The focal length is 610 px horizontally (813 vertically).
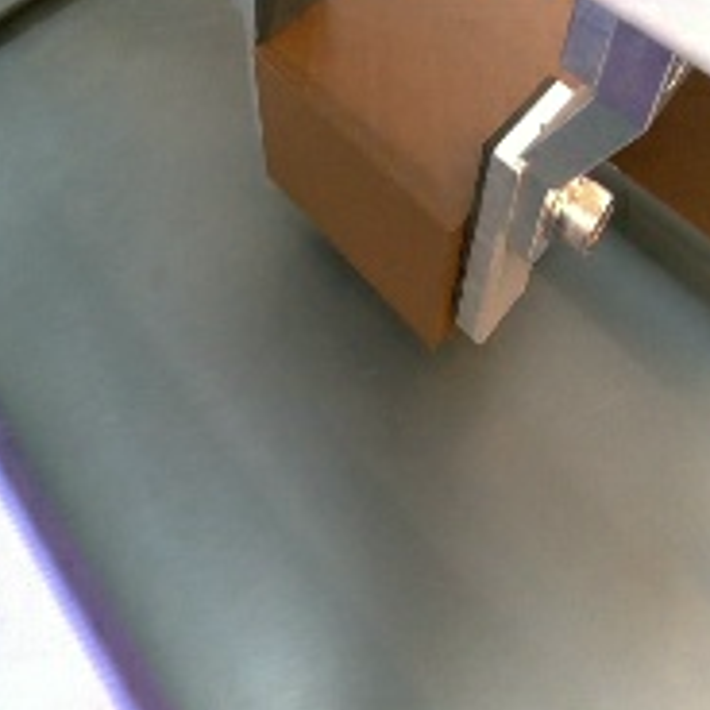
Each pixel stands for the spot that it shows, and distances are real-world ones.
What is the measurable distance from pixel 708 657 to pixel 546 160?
0.276ft

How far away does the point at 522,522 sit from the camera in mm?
138

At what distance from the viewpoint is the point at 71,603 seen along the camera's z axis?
7.7 centimetres

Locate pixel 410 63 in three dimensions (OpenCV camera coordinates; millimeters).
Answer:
(14, -55, 150)

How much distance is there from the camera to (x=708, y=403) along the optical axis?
15.1 cm

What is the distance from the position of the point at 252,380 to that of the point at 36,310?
2.47 inches

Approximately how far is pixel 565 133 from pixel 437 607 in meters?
0.076

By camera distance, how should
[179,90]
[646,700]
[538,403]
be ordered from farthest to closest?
[179,90]
[538,403]
[646,700]

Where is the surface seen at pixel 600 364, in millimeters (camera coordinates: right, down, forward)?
(62, 2, 156)

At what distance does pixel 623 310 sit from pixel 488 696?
8.5 centimetres

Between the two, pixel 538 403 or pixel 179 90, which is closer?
pixel 538 403

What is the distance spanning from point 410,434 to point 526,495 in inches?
1.12

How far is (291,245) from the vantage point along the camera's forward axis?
17.1 centimetres

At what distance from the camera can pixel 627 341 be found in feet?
0.520

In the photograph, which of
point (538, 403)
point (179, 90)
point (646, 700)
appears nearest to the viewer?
point (646, 700)

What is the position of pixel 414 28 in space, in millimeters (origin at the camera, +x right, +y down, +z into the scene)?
(16, -65, 157)

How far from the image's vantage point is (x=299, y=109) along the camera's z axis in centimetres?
14.7

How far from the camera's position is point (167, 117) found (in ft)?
0.633

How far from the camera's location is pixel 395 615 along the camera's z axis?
13.0 centimetres

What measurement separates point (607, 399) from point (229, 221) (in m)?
0.109

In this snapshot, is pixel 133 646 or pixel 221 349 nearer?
pixel 133 646

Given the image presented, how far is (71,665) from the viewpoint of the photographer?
0.240ft
